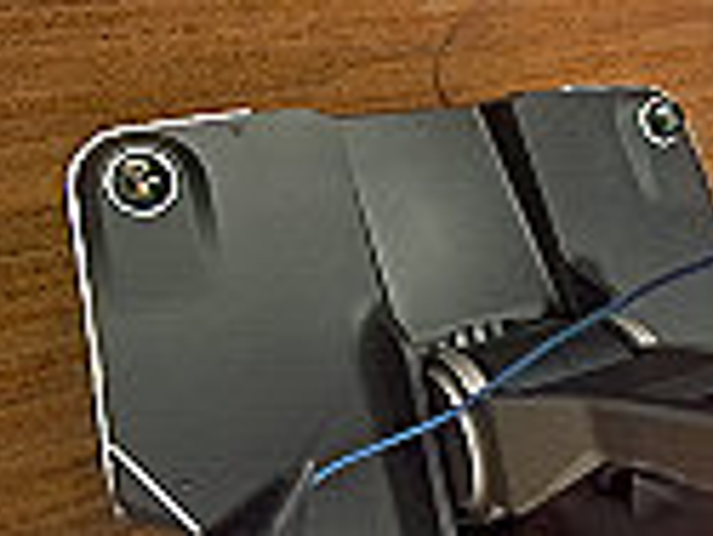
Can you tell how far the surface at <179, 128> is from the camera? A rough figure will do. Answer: 44 centimeters
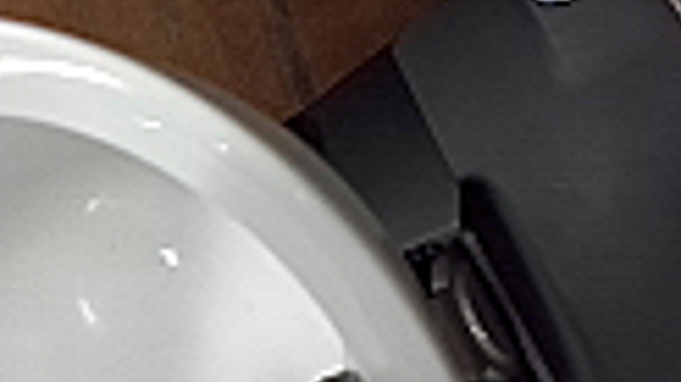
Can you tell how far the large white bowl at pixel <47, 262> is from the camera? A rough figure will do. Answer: 16 centimeters
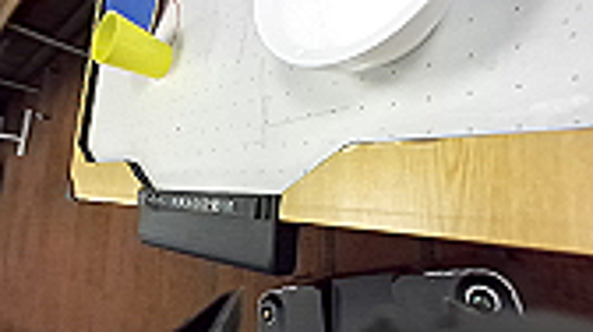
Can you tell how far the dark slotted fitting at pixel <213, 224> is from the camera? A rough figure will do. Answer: 32 centimeters
